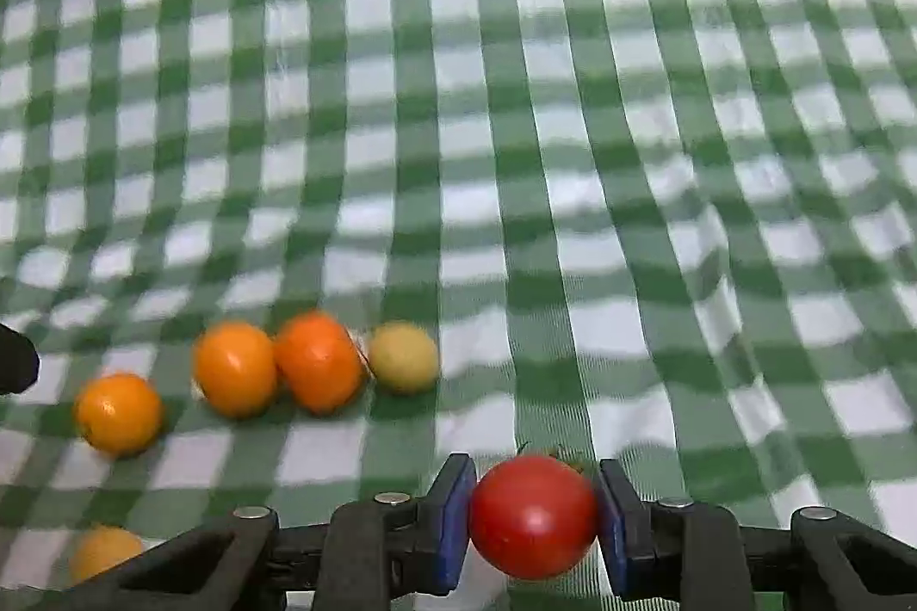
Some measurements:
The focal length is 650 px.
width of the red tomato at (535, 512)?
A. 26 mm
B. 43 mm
A
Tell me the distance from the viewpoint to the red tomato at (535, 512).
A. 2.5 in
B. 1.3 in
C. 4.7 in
C
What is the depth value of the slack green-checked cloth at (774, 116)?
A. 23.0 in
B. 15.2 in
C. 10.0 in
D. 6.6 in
B
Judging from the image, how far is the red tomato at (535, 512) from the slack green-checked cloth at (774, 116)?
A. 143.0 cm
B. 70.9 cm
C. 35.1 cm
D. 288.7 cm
C
